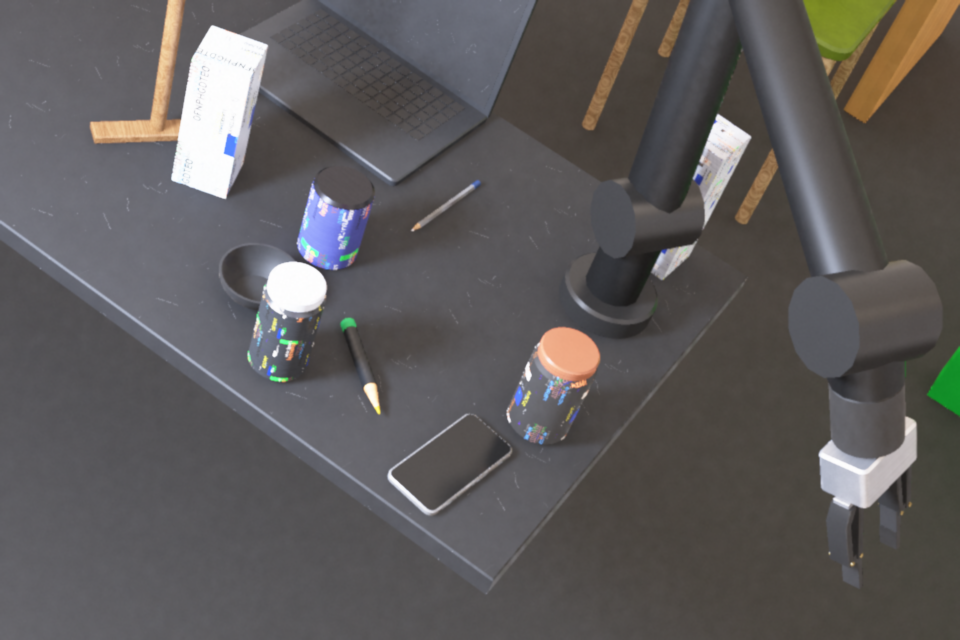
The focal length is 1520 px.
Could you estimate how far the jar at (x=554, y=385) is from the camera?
roughly 1.66 meters
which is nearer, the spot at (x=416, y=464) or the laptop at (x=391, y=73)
the spot at (x=416, y=464)
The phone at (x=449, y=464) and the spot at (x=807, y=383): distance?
roughly 1.36 meters
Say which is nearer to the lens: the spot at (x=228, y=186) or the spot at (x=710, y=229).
the spot at (x=228, y=186)
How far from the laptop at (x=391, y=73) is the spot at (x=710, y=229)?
roughly 1.17 meters
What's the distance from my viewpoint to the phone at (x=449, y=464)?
roughly 1.68 meters
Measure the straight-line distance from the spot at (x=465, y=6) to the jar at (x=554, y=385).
roughly 0.63 meters
